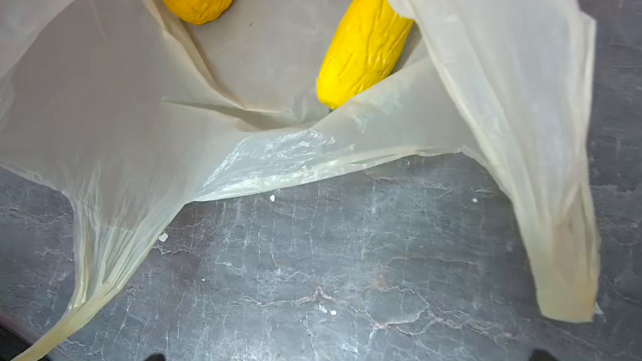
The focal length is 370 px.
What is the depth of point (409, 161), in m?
0.279
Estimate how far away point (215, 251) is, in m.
0.296
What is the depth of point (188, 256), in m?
0.301
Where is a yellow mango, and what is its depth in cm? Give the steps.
Pixel: (365, 50)
Opposite edges: (337, 29), (397, 59)
Apparent size = sqrt((397 - 337)^2 + (59 - 29)^2) = 67 px
Real size: about 4.9 cm
Depth = focal length * real size / apparent size = 370 * 4.9 / 67 = 27.1 cm
